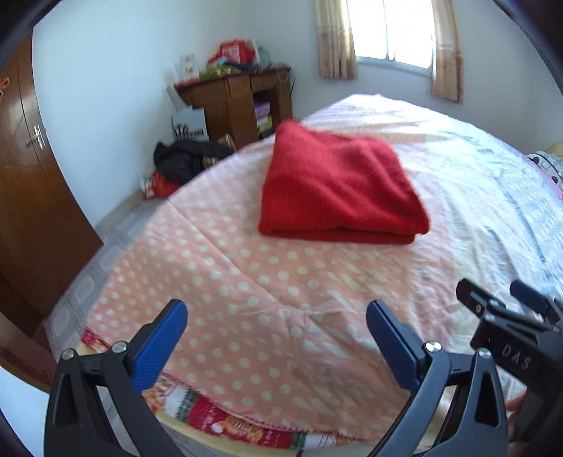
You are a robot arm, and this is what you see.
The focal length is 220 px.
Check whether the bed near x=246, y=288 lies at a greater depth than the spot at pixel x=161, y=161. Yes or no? no
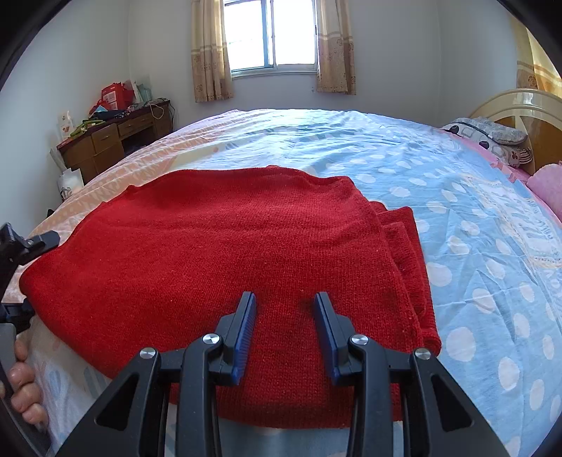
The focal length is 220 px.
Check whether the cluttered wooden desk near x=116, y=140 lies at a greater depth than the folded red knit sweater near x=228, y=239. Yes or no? yes
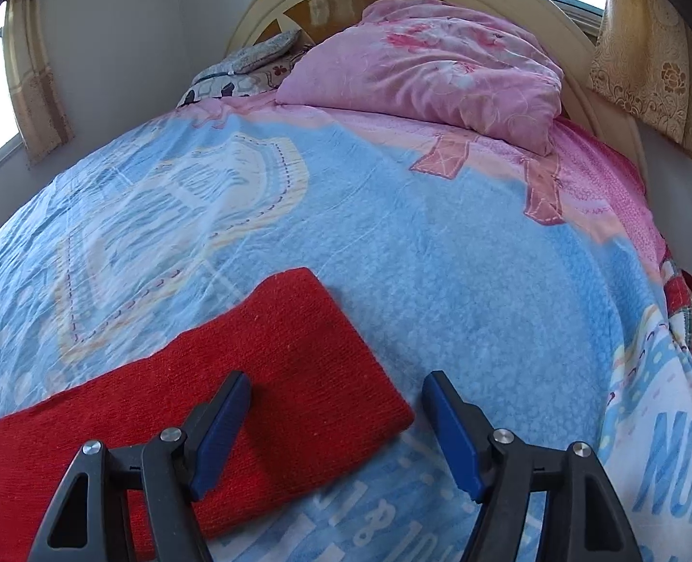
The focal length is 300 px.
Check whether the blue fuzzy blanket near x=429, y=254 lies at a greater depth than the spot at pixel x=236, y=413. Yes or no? yes
